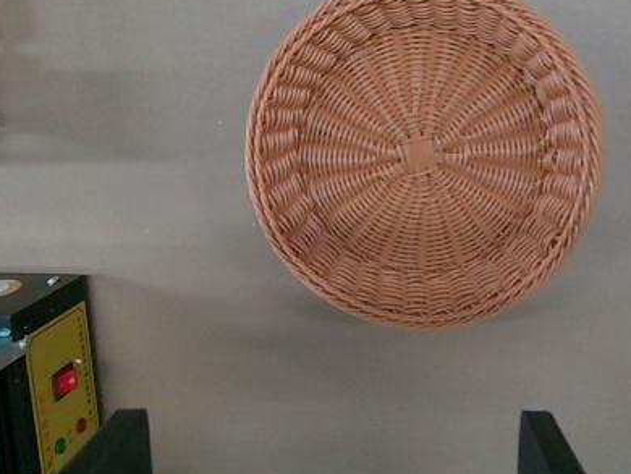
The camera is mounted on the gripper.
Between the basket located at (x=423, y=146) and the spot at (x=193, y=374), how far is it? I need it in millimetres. 326 mm.
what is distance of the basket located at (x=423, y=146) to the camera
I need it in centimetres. 54.5 cm.
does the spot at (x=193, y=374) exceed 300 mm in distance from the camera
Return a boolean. True
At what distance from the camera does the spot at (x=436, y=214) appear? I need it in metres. 0.558 m.
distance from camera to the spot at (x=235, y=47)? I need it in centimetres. 56.6 cm.
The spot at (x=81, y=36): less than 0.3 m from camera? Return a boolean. False
